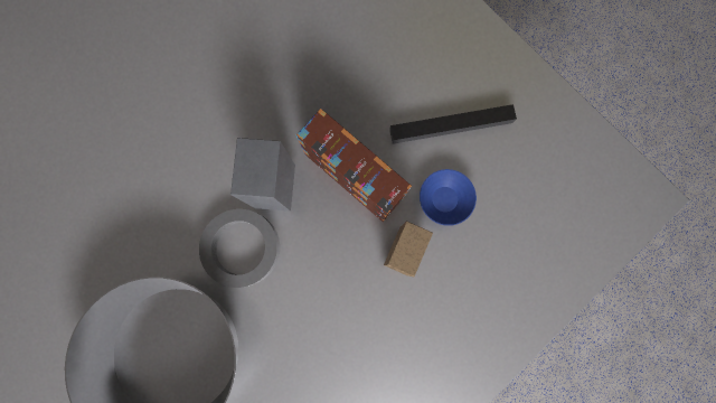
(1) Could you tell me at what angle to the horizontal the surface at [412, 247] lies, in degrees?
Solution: 0
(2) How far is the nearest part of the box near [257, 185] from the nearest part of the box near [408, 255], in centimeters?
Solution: 15.6
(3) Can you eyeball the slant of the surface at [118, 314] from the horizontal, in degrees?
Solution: 77
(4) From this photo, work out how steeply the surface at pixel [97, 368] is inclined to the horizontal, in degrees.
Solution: 77
